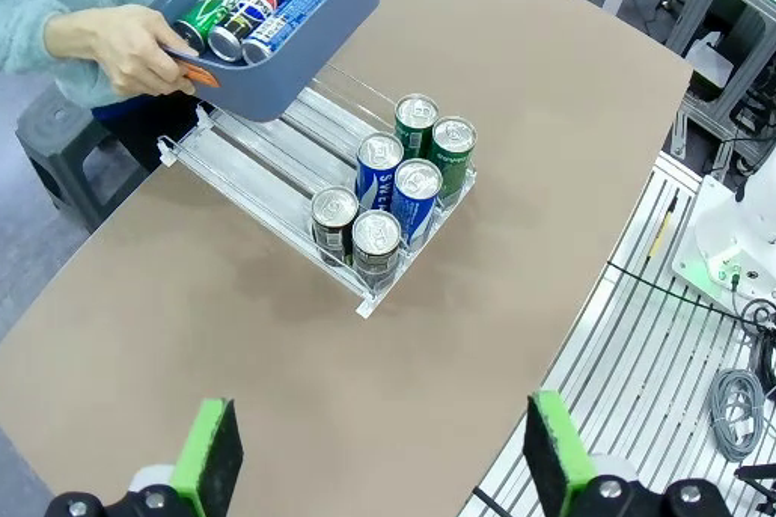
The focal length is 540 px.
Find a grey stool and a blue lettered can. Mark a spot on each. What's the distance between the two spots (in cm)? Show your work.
Grey stool: at (58, 133), depth ≈ 131.5 cm
Blue lettered can: at (416, 178), depth ≈ 58.4 cm
Difference in the image plane ≈ 97.4 cm
Depth difference = 131.5 − 58.4 = 73.1 cm
Distance = √(difference in the image plane² + depth difference²) = √(97.4² + 73.1²) = 121.8 cm
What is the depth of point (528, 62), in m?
0.863
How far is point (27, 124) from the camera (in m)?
1.324
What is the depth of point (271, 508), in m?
0.554
